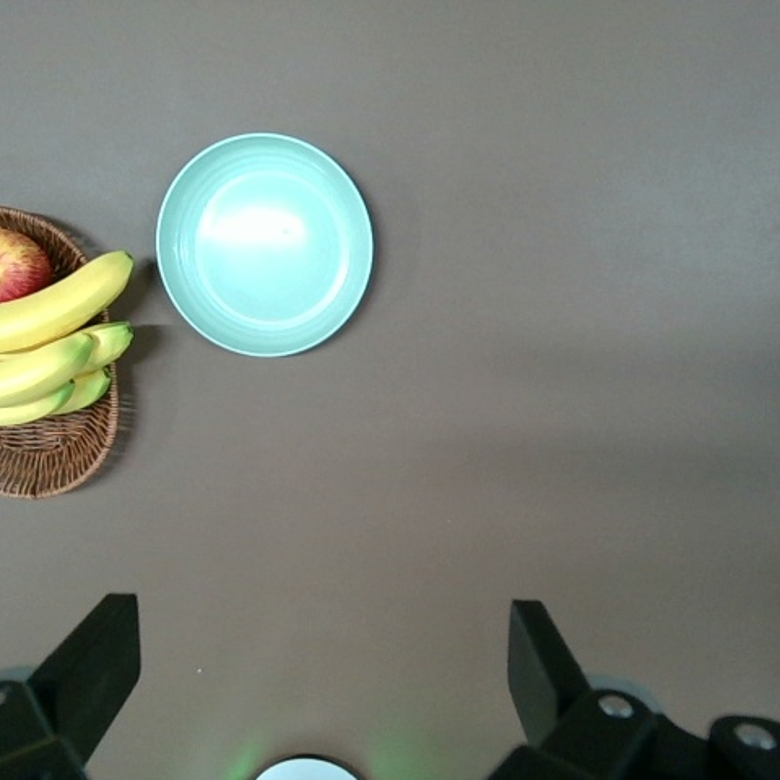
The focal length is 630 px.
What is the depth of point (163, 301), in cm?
61.0
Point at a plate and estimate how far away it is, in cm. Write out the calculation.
Position in the image: (265, 246)
Edges: (264, 134), (264, 356)
Span in pixels = 356 - 134 = 222 px
Actual span ≈ 19.8 cm
Distance = focal length · actual span / span in pixels = 630 · 19.8 / 222 = 56.2 cm
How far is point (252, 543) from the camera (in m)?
0.659
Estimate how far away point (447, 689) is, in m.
0.685
